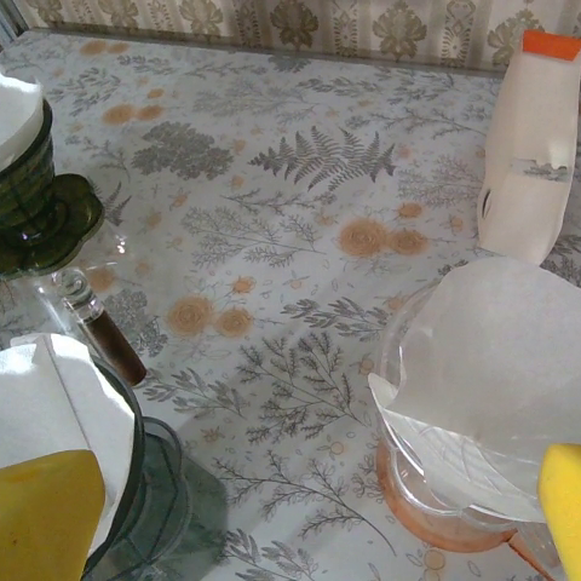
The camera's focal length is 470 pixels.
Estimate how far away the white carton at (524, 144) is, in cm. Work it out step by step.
Physical span ≈ 6.5 cm
Edge pixels: (487, 138), (575, 154)
Apparent span = √((575 − 487)² + (154 − 138)²) = 89 px
Distance from the camera = focal length × physical span / apparent span = 470 × 6.5 / 89 = 34.3 cm
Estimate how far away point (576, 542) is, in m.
0.083
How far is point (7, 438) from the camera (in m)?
0.216
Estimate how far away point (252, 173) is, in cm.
50.8
